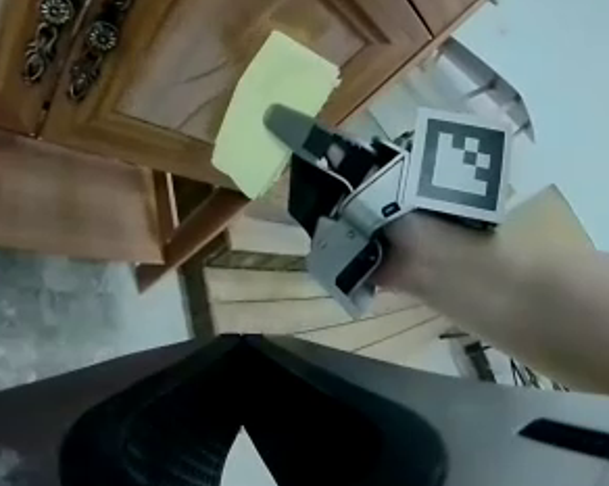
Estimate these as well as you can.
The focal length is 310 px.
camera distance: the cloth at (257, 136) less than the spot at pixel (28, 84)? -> No
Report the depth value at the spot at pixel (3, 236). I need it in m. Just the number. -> 0.328
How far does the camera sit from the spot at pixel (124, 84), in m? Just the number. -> 0.197
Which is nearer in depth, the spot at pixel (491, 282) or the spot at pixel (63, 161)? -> spot at pixel (491, 282)
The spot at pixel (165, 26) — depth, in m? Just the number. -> 0.172
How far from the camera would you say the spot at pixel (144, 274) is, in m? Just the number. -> 0.588
